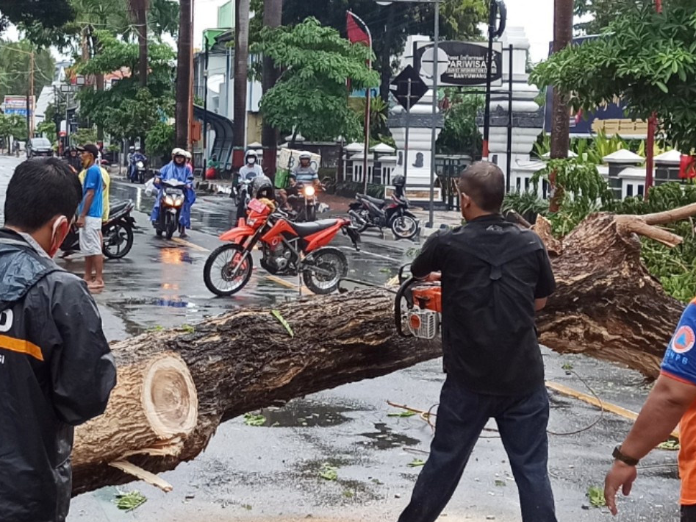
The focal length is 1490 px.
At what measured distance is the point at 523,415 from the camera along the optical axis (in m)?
6.13

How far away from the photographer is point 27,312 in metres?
3.57

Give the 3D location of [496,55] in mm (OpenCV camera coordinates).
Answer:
(3661, -5128, 37466)

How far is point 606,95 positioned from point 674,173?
794 inches

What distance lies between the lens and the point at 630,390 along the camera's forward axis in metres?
11.6

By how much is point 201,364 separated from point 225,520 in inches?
29.8

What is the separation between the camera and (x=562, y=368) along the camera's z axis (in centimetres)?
1265

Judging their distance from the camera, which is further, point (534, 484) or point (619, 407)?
point (619, 407)

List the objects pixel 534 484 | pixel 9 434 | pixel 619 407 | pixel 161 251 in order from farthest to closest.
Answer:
pixel 161 251
pixel 619 407
pixel 534 484
pixel 9 434

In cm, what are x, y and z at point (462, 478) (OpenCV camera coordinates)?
(58, 112, 783)

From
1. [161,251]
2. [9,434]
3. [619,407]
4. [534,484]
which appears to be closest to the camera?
[9,434]

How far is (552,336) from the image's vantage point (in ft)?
26.8

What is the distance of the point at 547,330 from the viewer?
804cm

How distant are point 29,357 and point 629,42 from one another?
17.0 m

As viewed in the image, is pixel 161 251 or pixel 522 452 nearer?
pixel 522 452

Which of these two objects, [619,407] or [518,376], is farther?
[619,407]

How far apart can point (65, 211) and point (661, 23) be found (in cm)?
1697

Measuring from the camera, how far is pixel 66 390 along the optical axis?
11.7 ft

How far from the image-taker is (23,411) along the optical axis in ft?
11.7

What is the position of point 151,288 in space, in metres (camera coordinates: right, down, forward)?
(-2.31, 0.32, 17.33)

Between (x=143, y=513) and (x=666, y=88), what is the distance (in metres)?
13.9

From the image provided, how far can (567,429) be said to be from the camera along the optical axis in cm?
953

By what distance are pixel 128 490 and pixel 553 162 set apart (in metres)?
16.5
